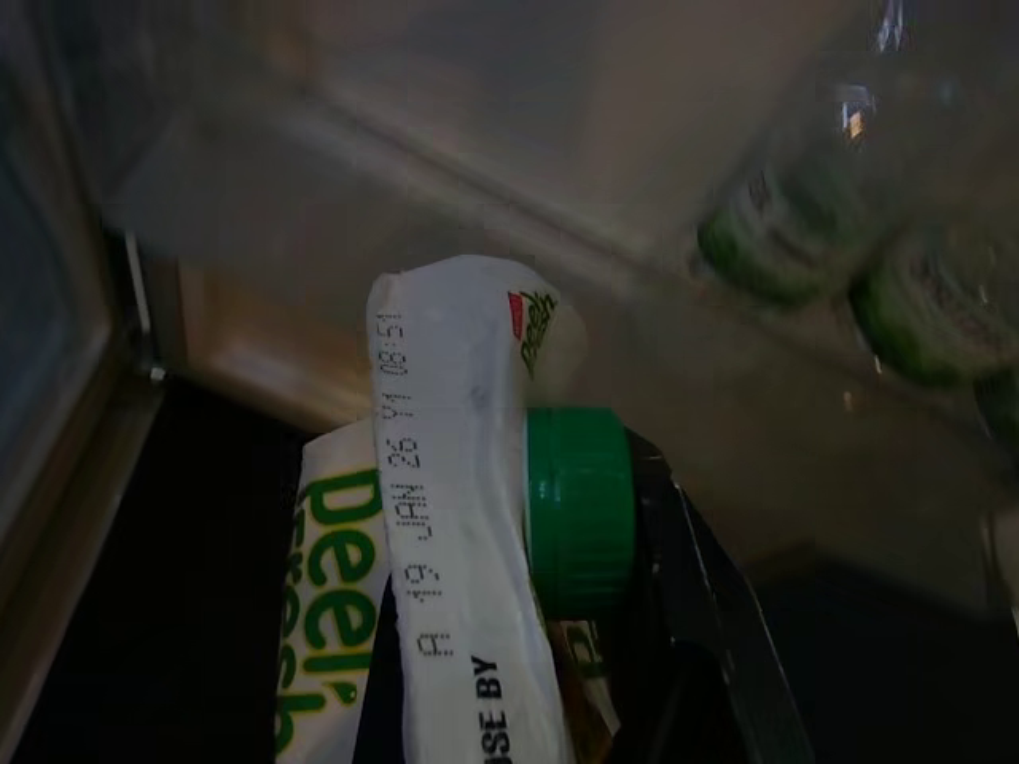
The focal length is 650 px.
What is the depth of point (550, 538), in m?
0.073
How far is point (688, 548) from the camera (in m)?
0.071
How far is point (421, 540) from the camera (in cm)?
6.7
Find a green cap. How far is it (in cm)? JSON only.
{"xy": [581, 518], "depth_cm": 7.3}
